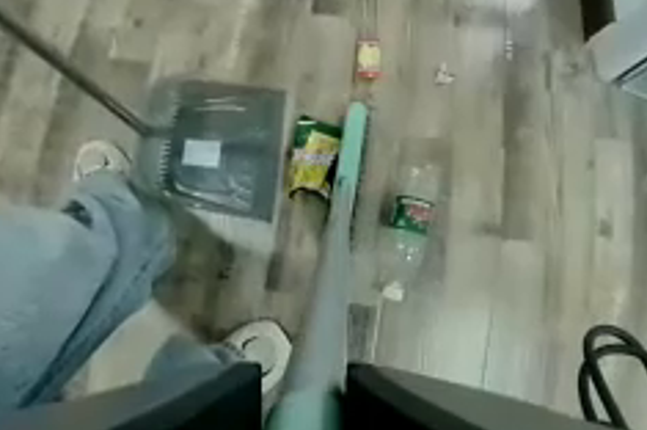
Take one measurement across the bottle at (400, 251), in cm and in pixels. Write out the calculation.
True size ≈ 26.9 cm
Endpoints: (387, 299), (424, 163)
Size in pixels = sqrt((424 - 387)^2 + (299 - 163)^2) = 141 px
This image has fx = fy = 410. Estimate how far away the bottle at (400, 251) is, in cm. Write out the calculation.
Depth = focal length * true size / size in pixels = 410 * 26.9 / 141 = 78.2 cm
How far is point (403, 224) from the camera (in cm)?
75.6
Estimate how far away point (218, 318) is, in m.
0.75
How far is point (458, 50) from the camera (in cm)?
84.8
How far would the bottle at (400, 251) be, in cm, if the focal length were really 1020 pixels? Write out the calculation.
Depth = focal length * true size / size in pixels = 1020 * 26.9 / 141 = 194.6 cm
